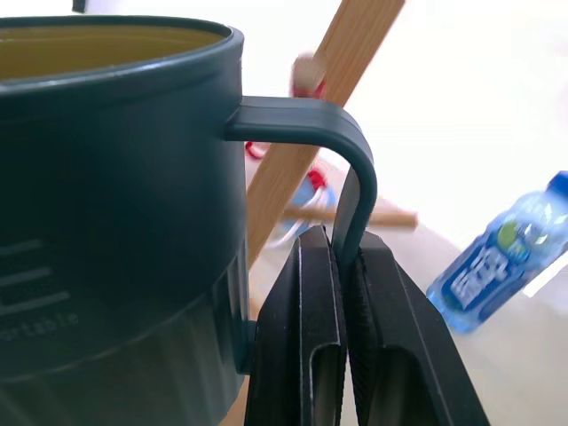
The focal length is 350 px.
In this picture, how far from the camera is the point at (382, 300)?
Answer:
About 2.5 inches.
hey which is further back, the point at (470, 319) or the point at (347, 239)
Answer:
The point at (470, 319).
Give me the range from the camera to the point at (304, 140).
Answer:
About 2.6 inches.
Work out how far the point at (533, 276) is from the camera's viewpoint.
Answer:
About 14.9 inches.
